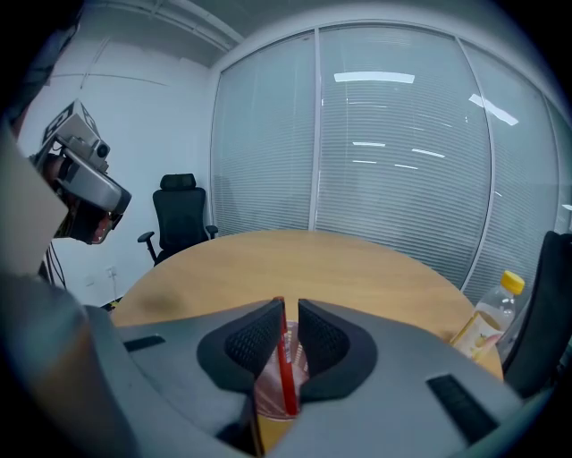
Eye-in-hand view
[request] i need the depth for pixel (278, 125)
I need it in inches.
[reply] 31.0 in, roughly.
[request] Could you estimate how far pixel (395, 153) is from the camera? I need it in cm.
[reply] Roughly 53.6 cm.
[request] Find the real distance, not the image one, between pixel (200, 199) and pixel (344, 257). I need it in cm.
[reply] About 135.6 cm, straight-line.
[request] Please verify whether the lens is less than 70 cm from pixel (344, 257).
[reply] yes
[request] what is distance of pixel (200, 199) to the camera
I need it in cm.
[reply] Pixel (200, 199) sits about 118.6 cm away.
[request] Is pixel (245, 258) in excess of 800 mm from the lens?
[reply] no
